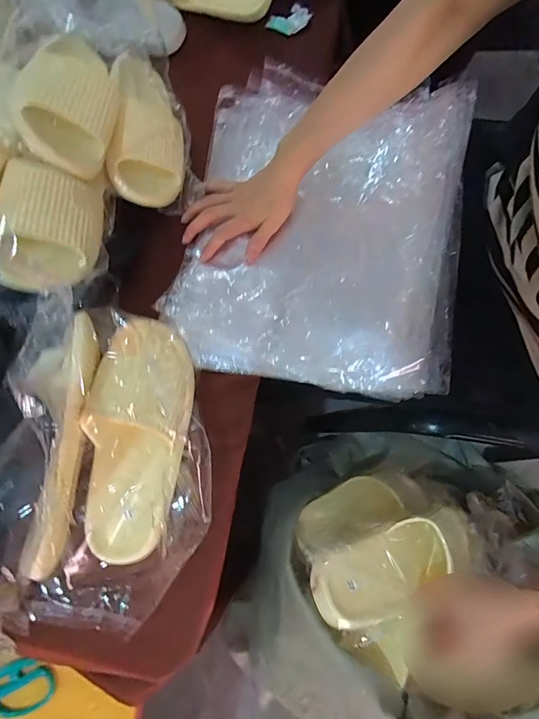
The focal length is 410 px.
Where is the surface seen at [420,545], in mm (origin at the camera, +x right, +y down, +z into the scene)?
(176, 217, 478)

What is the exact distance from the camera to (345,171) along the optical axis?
55.1 centimetres

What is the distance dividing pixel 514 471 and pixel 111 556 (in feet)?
3.295

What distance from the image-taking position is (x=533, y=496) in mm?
779

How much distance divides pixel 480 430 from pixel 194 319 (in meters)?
0.434

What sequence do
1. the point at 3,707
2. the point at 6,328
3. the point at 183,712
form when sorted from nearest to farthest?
1. the point at 6,328
2. the point at 3,707
3. the point at 183,712

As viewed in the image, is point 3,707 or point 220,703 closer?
point 3,707

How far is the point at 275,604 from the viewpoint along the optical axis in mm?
487

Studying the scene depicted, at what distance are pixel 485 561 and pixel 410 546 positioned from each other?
0.129 metres

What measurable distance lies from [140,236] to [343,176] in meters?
0.284

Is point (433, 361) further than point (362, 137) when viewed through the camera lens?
No

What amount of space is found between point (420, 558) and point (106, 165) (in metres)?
0.588

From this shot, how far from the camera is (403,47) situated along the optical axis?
39.6cm

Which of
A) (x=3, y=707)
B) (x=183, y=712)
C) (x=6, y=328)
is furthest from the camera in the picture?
(x=183, y=712)

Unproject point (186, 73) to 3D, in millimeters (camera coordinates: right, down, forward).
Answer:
(-134, -460, 661)

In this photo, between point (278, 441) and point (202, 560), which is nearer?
point (202, 560)

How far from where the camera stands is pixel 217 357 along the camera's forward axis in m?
0.501

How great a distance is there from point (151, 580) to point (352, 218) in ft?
1.609

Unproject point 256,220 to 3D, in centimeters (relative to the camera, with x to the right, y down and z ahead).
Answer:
(-1.7, -18.3, 53.7)

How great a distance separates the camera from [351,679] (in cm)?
41.2

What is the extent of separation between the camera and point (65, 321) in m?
0.432

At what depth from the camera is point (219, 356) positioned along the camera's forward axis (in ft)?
1.641

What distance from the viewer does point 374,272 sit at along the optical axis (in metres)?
0.507
